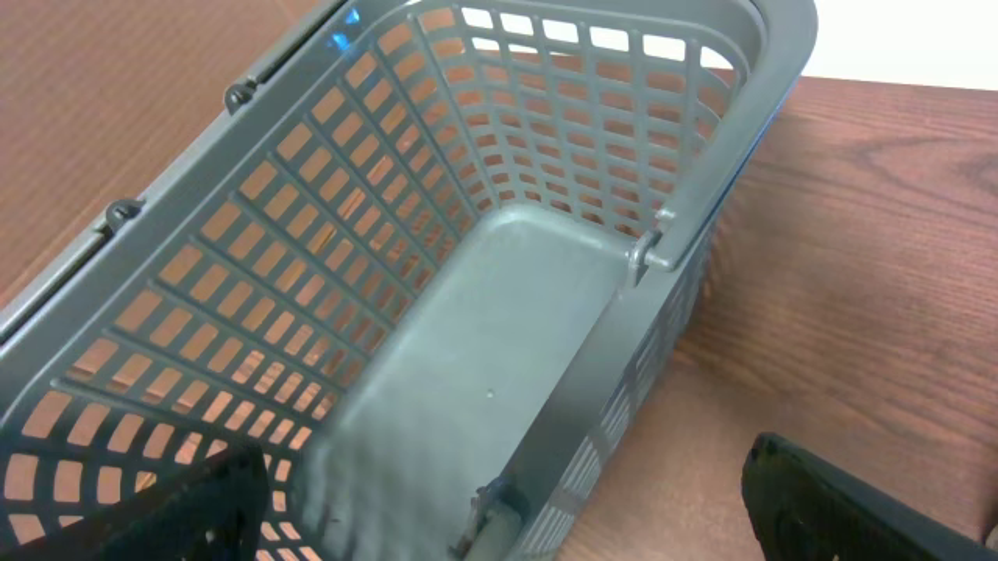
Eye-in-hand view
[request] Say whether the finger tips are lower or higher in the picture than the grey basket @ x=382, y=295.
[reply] lower
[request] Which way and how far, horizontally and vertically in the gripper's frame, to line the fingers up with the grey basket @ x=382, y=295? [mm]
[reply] 111 left / 145 down
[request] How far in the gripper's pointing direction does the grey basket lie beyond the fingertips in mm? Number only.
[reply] 343
